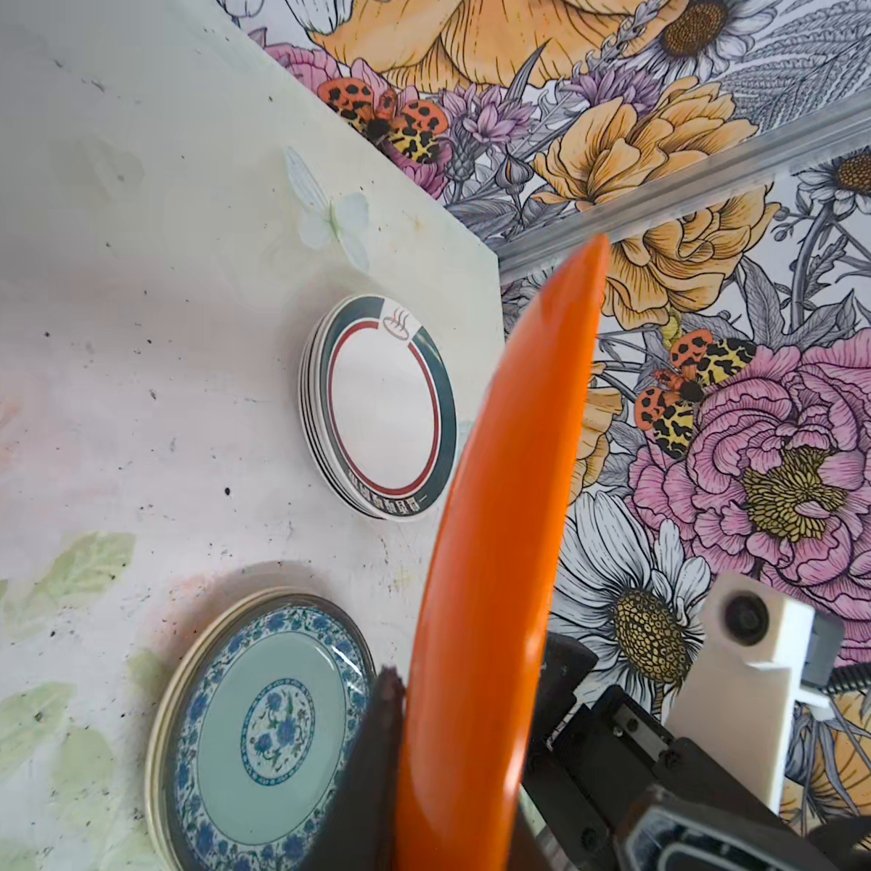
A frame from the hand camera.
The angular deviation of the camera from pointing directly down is 56 degrees.
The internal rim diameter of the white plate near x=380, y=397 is 16.1 centimetres.
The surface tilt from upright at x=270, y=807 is 83 degrees.
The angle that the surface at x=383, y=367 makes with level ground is 3 degrees.
